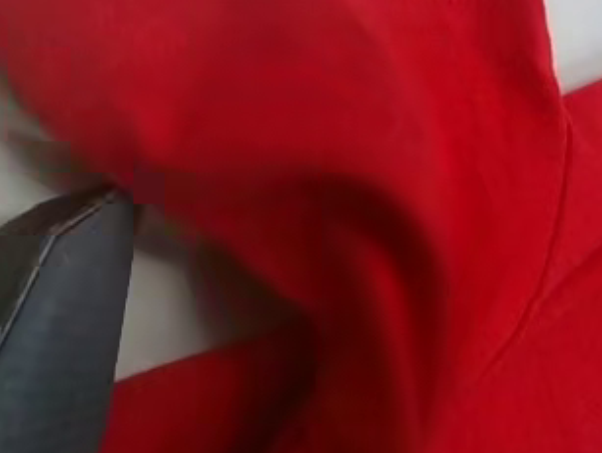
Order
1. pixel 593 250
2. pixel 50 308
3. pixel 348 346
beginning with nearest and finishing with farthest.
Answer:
pixel 50 308 < pixel 348 346 < pixel 593 250

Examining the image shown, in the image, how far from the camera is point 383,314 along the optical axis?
9.7 centimetres

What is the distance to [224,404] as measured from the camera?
0.097 m

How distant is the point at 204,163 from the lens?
93mm

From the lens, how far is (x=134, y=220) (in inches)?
3.58

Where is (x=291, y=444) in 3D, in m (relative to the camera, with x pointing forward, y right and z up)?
(0.098, -0.001, -0.026)

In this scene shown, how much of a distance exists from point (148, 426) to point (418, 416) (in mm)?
34

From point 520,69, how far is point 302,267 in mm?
62

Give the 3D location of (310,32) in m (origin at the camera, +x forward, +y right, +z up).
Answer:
(0.100, 0.001, 0.025)

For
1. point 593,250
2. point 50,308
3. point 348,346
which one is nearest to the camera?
point 50,308

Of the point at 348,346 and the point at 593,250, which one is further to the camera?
the point at 593,250

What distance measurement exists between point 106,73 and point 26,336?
3.5 centimetres

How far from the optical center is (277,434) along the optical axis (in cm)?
10.0

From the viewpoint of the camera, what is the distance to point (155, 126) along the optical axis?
9.1 centimetres

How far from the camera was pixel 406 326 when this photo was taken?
100mm

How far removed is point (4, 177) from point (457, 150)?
66 mm

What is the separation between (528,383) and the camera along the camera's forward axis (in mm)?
143

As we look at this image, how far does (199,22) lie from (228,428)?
5.0cm

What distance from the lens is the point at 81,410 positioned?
76 mm

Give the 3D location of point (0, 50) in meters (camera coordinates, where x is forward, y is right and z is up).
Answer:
(0.092, -0.036, 0.021)

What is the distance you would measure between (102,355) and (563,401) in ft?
0.333

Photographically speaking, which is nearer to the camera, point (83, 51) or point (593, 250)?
point (83, 51)

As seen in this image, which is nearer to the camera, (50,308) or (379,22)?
(50,308)
